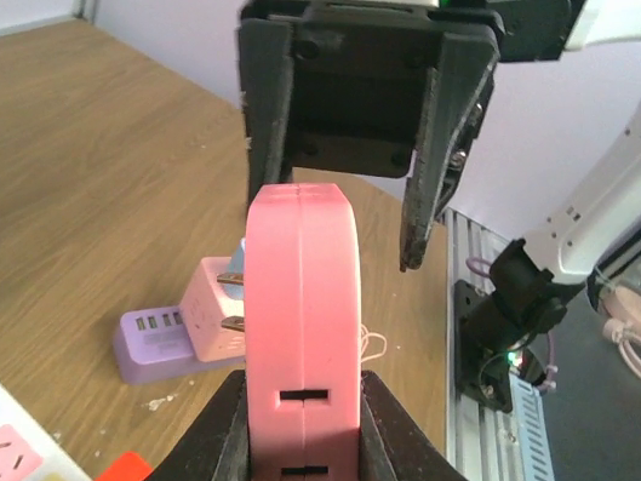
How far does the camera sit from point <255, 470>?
73 mm.
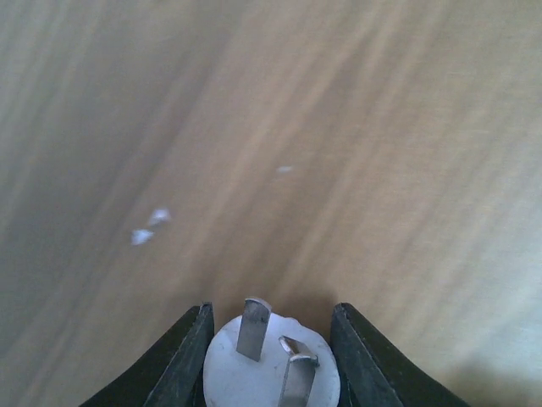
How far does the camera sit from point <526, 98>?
90 mm.
